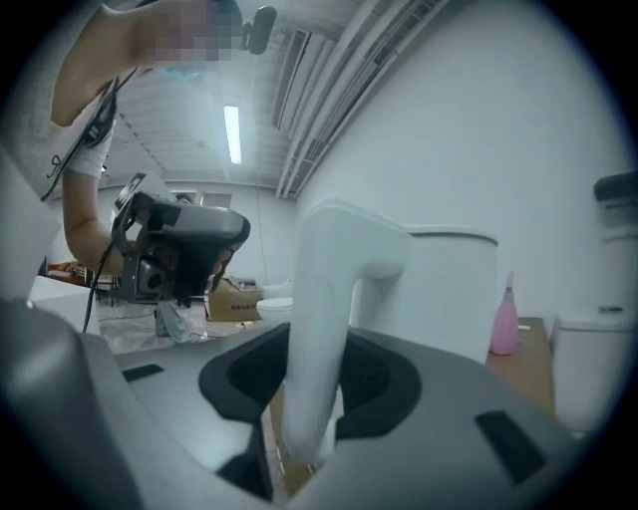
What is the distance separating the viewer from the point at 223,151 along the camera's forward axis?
6.974 feet

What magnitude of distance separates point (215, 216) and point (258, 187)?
150.61 inches

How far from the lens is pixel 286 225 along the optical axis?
3.512 metres

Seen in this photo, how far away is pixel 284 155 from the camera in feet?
7.996

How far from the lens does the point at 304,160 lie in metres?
2.254

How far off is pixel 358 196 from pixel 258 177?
267.1 cm

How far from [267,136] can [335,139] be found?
3.593 feet

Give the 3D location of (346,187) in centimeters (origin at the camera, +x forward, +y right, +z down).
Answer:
(153.6, 30.6, -71.5)

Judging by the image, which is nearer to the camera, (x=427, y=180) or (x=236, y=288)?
(x=427, y=180)

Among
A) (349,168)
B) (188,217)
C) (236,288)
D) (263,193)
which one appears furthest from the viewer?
(263,193)

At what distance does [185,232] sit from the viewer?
103 mm

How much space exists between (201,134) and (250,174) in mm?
1307

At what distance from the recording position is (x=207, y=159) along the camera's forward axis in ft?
7.358

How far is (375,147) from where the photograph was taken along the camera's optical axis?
1.096 m

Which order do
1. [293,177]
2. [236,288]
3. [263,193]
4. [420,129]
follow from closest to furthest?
[420,129], [236,288], [293,177], [263,193]

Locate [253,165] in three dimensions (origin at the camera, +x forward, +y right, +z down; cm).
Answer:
(262.1, -128.4, -175.6)

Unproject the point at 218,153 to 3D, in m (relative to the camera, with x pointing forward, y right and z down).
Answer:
(2.147, -1.806, -1.820)

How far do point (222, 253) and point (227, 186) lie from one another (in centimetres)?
396.2

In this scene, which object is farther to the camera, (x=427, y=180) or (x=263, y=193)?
(x=263, y=193)

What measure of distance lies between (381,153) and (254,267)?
317.1cm

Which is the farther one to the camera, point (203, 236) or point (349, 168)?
point (349, 168)

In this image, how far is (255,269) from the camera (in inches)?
128.73

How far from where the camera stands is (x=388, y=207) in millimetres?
1013
